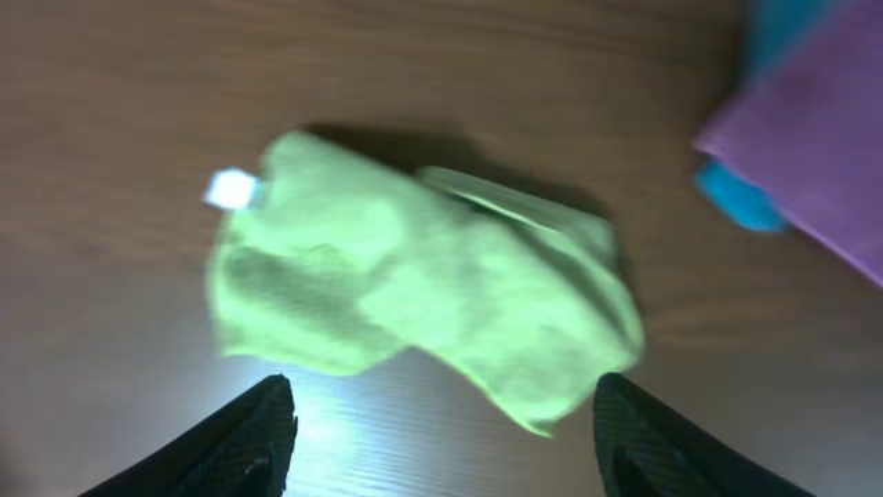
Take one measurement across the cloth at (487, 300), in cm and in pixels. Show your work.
Physical size ~ 31.4 cm
Edges: (218, 231), (643, 340)
Size in pixels = sqrt((643 - 218)**2 + (340 - 231)**2) = 439 px
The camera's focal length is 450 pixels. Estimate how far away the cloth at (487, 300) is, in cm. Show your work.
Distance = focal length * physical size / size in pixels = 450 * 31.4 / 439 = 32.2 cm
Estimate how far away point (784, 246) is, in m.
0.301
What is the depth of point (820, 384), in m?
0.304
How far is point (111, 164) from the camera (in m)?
0.337
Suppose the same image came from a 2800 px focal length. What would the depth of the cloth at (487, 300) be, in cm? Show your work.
Distance = focal length * physical size / size in pixels = 2800 * 31.4 / 439 = 200.3 cm
